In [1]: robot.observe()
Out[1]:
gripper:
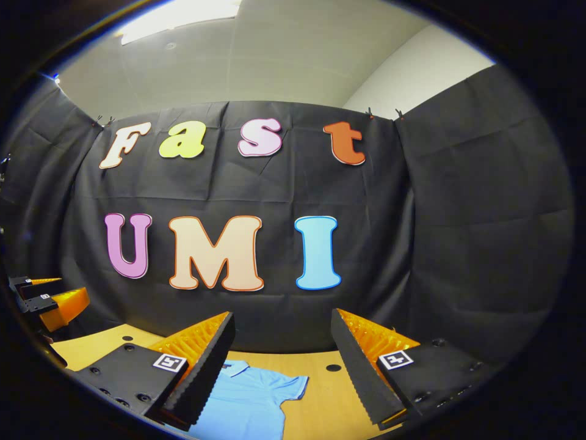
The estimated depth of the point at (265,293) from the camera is 64.2 cm.
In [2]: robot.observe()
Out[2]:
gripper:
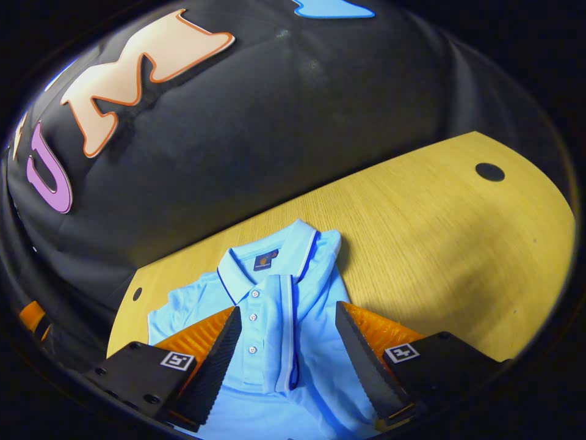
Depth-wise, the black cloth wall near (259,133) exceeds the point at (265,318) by 9.4 cm.
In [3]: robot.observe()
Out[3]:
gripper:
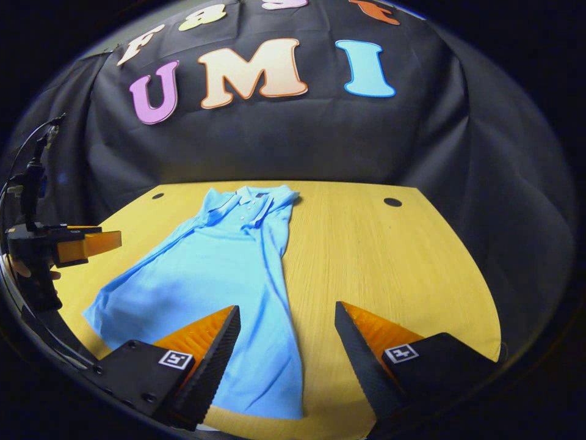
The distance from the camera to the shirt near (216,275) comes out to 29.4 cm.
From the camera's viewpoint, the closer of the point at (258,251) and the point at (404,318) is the point at (404,318).
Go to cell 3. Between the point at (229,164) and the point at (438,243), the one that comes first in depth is the point at (438,243).
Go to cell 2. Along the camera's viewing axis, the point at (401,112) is 25.6 cm out.
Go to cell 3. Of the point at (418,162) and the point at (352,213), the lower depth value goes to the point at (352,213).
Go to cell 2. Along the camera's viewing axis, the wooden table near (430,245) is 17.1 cm out.
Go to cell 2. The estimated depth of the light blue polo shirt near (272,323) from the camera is 16.2 cm.
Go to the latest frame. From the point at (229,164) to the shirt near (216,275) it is 50.3 cm.
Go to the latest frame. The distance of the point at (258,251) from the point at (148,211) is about 45.4 cm.
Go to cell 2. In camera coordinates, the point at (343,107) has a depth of 24.9 cm.
